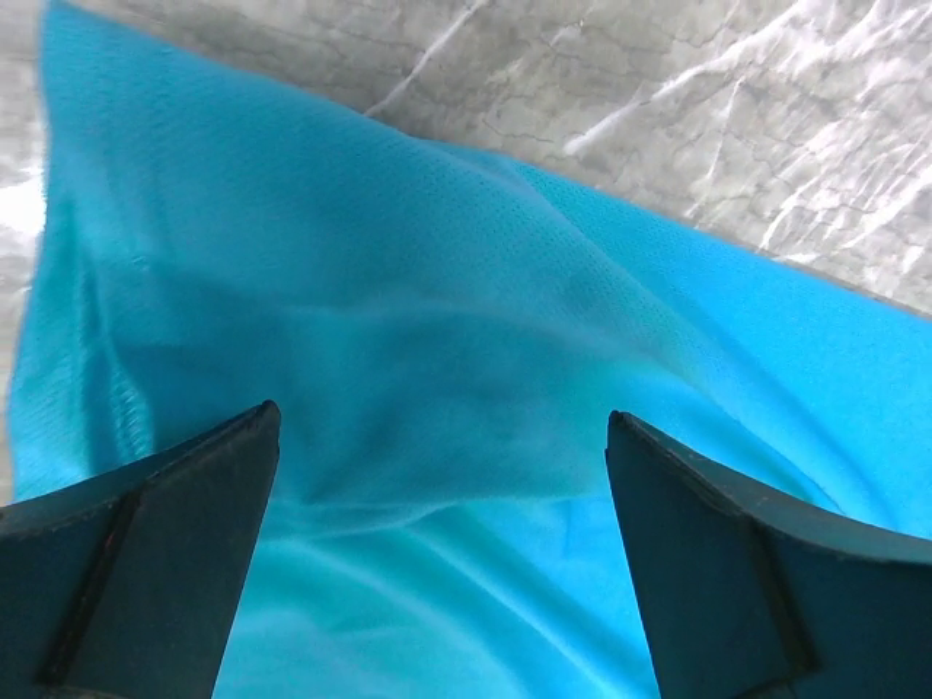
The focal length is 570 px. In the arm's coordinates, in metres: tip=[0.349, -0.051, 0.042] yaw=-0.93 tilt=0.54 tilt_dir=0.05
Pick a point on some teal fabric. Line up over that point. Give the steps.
Teal fabric: pixel (444, 309)
Spot straight below the gripper: (418, 378)
Gap right in the image ≈ 0.007 m
Gap up in the image ≈ 0.022 m
Image right, in the arm's axes = (cos(yaw), sin(yaw)) = (cos(-0.93), sin(-0.93)) = (0.598, -0.802)
Image up, in the arm's axes = (-sin(yaw), cos(yaw)) = (0.802, 0.598)
Move = gap right × image right + gap up × image up = 0.007 × (0.598, -0.802) + 0.022 × (0.802, 0.598) = (0.022, 0.008) m
Goal = tip + move = (0.349, -0.051) + (0.022, 0.008) = (0.371, -0.043) m
Length of the move = √(0.022² + 0.008²) = 0.023 m
Lined up to begin with (within 0.02 m)? 0.023 ≥ 0.02, so no
